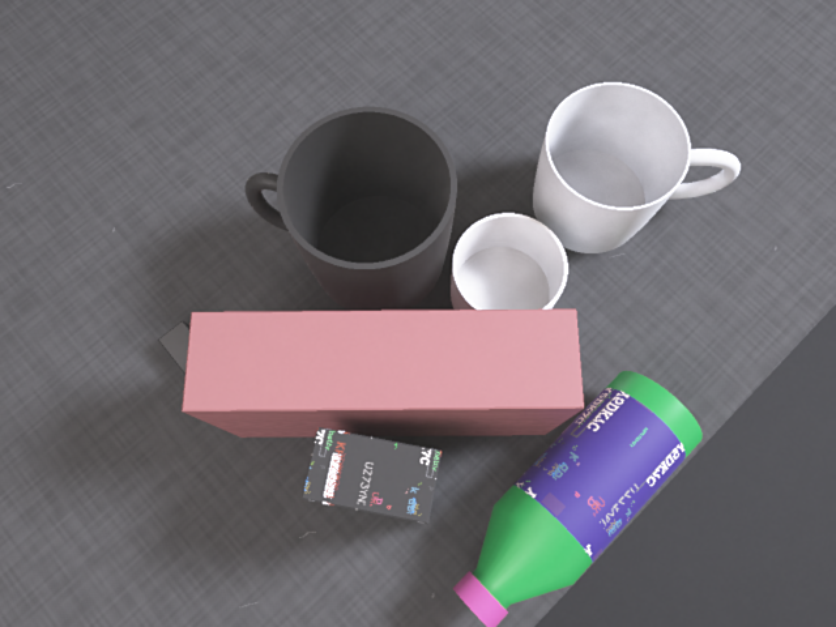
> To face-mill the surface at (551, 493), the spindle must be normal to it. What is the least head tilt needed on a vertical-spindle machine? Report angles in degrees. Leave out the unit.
28
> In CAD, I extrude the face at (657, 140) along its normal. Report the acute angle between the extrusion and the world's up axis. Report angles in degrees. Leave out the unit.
88
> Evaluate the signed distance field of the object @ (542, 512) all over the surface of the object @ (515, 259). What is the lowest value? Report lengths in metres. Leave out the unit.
0.06
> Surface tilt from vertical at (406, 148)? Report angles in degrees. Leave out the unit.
2
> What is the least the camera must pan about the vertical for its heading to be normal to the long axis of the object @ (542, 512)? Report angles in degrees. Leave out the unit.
44
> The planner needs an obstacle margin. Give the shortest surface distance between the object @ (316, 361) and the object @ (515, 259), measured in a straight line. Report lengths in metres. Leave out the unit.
0.01
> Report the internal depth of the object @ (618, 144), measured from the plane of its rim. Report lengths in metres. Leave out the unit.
0.07
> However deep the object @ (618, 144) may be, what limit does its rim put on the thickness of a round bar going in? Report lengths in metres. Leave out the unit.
0.08
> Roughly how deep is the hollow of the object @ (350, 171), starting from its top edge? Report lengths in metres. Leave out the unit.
0.10
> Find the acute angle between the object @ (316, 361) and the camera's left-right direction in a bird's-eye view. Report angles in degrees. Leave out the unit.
0
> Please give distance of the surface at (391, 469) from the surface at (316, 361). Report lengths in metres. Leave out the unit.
0.06
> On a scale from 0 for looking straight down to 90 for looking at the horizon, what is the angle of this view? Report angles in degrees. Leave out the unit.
17
